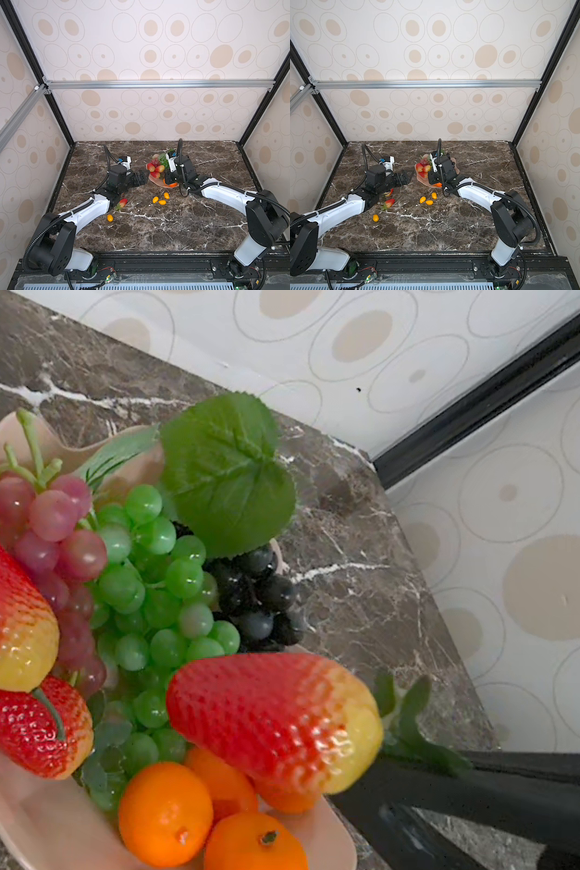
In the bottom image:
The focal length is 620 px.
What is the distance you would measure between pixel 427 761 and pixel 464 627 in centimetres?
63.8

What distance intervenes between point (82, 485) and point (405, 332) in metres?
0.521

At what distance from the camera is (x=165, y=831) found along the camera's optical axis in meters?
0.256

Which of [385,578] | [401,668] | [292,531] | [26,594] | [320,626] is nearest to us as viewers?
[26,594]

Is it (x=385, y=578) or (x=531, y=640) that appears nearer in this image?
(x=385, y=578)

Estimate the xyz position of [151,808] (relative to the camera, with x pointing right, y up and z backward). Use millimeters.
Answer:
(-59, -91, -255)

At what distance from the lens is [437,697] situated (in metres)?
0.651

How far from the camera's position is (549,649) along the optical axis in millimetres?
768

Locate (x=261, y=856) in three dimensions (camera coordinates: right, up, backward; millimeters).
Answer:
(-14, -108, -263)

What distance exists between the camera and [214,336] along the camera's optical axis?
1.896 ft

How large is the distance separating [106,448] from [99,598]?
66mm

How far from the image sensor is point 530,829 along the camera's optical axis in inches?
6.99

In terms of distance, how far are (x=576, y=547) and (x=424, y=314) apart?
280 mm

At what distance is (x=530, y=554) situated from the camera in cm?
78.9

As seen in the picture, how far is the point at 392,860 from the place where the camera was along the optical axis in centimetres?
19.5

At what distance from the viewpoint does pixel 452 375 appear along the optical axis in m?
0.780

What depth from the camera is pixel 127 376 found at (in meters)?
0.487

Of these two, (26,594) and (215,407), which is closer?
(26,594)

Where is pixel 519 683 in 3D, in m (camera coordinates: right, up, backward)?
(0.230, -0.108, -0.780)

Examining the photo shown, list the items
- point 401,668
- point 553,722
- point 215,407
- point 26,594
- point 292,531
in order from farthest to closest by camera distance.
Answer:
1. point 553,722
2. point 401,668
3. point 292,531
4. point 215,407
5. point 26,594

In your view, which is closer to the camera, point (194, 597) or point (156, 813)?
point (156, 813)

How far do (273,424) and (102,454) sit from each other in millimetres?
88

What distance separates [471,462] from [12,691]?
2.340ft
